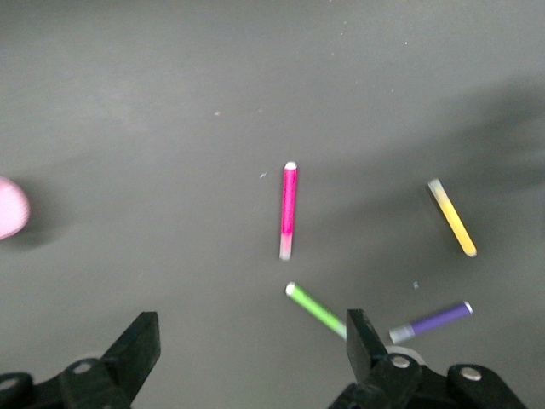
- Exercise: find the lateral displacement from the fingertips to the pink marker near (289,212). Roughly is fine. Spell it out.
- Three centimetres to the right.
